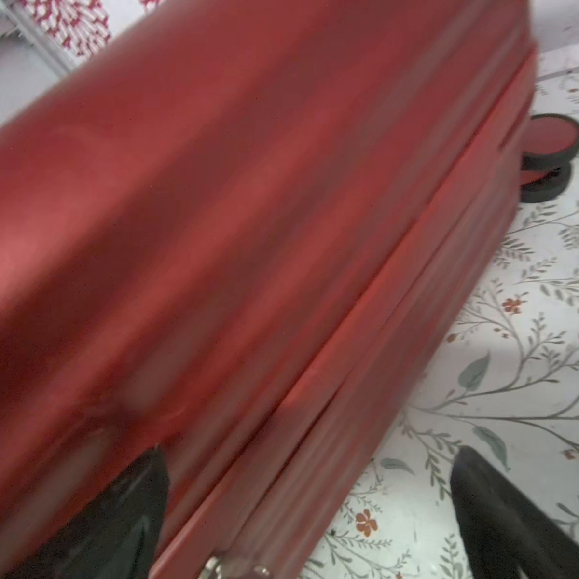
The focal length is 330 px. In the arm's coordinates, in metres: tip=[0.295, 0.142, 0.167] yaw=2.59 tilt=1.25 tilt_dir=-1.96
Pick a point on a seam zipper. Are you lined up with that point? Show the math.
Seam zipper: pixel (351, 321)
Where the gripper would land if it went straight down: (427, 541)
Error right in the picture ≈ 0.012 m, after correcting for the viewing angle (in raw pixels, the point is left of the landing spot)
Error up in the picture ≈ 0.055 m
Picture right, in the arm's axes = (cos(yaw), sin(yaw)) = (cos(2.59), sin(2.59)) = (-0.852, 0.524)
Picture up, in the arm's axes = (-sin(yaw), cos(yaw)) = (-0.524, -0.852)
Move = error right · picture right + error up · picture up = 0.012 · (-0.852, 0.524) + 0.055 · (-0.524, -0.852) = (-0.039, -0.041) m
Target = tip + move = (0.295, 0.142) + (-0.039, -0.041) = (0.256, 0.101) m
Distance to move = √((-0.039)² + (-0.041)²) = 0.057 m
Lined up (within 0.02 m)? 0.057 ≥ 0.02, so no
